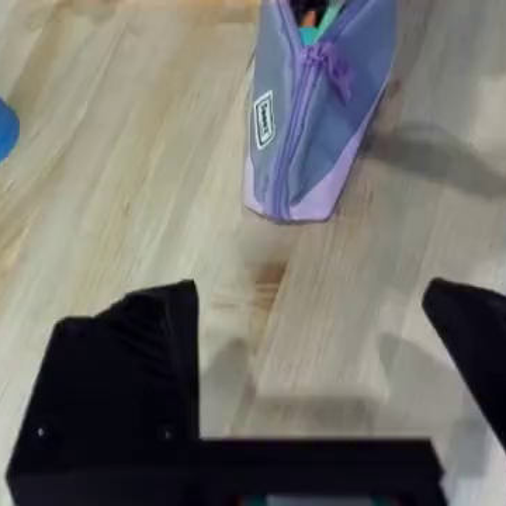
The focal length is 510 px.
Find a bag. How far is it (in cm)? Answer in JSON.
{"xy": [319, 82], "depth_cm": 33.4}
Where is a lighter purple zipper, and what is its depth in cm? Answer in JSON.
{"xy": [314, 55], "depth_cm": 32.9}
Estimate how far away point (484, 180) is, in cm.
37.8
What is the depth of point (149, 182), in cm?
44.6
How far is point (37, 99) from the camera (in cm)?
50.5
